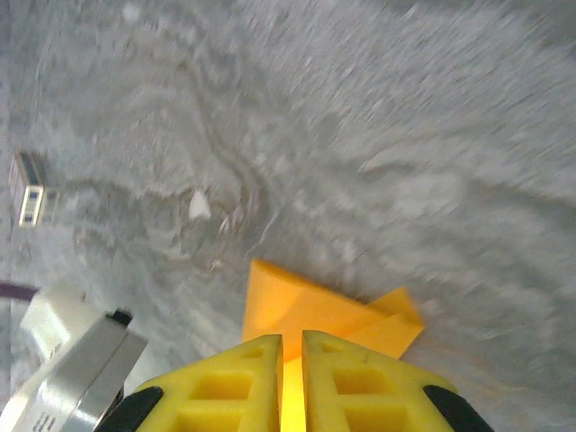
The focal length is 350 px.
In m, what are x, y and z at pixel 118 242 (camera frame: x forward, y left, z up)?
(0.283, 0.138, -0.021)

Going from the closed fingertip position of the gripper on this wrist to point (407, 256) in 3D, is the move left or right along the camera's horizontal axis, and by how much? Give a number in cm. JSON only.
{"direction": "right", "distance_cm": 4.0}

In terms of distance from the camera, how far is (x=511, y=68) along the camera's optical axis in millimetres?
102

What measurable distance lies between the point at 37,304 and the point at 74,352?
3.9 cm

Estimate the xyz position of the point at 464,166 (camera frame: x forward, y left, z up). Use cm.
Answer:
(11.1, -5.6, 1.6)

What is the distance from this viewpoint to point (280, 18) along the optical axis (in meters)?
0.165

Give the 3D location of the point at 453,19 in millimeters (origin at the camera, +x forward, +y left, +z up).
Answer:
(113, -53, 64)

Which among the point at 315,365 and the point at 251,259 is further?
the point at 251,259

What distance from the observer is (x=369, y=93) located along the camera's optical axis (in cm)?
13.3

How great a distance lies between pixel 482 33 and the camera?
10.7 centimetres

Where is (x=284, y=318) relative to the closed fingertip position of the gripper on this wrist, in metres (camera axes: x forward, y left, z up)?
(0.063, 0.003, -0.010)

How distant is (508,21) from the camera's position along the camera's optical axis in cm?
10.3

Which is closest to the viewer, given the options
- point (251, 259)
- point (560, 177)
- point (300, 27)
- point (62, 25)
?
point (560, 177)

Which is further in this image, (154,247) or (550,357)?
(154,247)

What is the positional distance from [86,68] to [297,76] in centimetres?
27.8

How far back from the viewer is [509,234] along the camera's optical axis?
0.102 m

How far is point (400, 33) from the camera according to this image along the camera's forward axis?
0.125m

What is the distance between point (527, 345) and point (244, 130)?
0.147 metres

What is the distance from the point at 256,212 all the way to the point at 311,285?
0.048m

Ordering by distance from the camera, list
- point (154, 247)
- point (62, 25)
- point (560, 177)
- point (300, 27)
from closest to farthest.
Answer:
point (560, 177)
point (300, 27)
point (154, 247)
point (62, 25)

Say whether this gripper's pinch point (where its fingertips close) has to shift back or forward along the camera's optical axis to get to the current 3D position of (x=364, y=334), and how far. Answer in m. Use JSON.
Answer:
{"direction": "forward", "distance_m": 0.037}

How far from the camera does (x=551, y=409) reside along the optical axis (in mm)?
96

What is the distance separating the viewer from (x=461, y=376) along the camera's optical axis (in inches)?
4.37

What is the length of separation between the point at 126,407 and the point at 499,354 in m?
0.101

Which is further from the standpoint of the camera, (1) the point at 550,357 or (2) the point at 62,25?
(2) the point at 62,25

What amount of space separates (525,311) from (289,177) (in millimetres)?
101

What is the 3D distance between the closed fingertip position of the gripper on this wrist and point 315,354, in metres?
0.018
